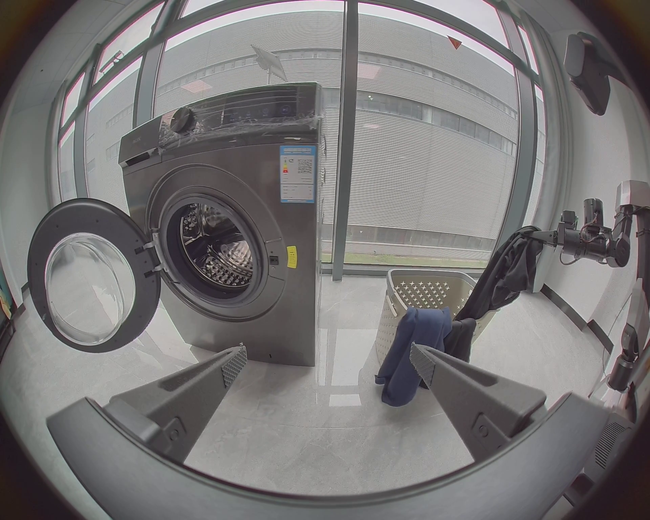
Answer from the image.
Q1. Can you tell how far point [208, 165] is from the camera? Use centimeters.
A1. approx. 30 centimeters

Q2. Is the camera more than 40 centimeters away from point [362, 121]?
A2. yes

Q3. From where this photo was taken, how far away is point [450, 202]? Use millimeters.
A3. approx. 1059 millimeters

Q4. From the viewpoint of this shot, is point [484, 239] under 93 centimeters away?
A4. no

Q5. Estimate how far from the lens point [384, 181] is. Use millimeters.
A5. approx. 1020 millimeters

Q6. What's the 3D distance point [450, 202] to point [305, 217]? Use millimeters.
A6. approx. 1224 millimeters

